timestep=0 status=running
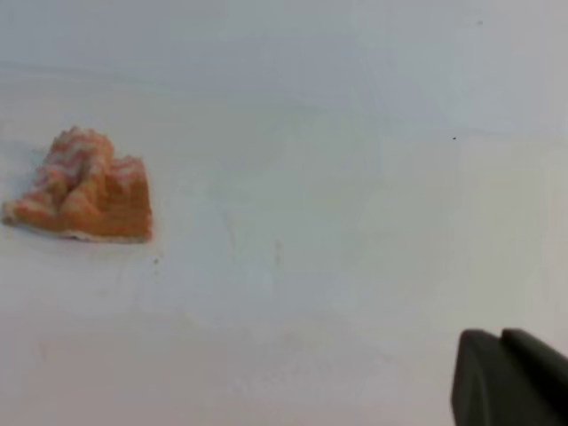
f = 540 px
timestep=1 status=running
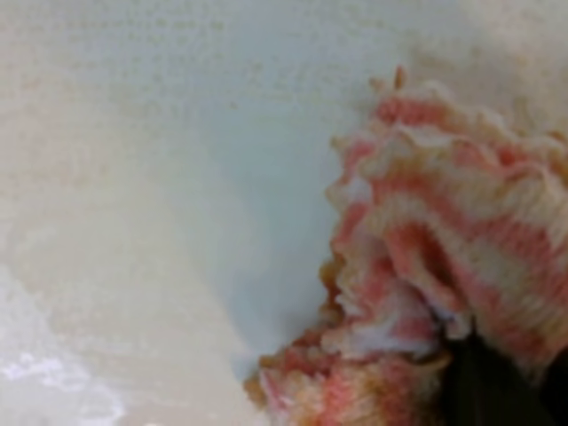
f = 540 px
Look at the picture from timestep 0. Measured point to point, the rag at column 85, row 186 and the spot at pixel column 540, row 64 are 18.0 inches apart.
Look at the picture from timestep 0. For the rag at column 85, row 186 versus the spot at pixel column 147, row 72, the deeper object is the spot at pixel column 147, row 72.
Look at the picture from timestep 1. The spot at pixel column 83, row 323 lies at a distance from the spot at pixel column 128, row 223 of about 1.1 inches.
